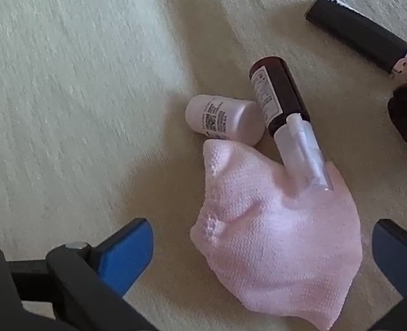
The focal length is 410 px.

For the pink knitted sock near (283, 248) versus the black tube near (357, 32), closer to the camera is the pink knitted sock.
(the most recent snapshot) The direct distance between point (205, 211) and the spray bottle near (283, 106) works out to 0.07m.
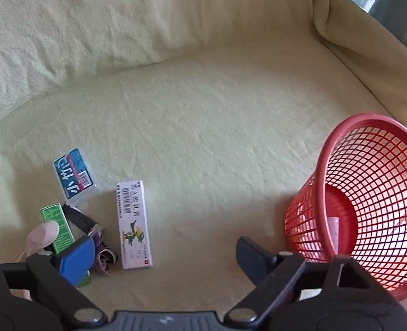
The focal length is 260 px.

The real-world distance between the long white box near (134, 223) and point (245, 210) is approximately 0.17m.
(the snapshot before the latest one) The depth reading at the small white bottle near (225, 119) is 0.23m.
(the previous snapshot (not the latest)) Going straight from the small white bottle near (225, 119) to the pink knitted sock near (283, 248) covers 0.08m.
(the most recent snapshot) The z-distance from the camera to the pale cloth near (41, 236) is 0.29m.
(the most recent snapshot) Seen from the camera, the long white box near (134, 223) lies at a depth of 0.35m.
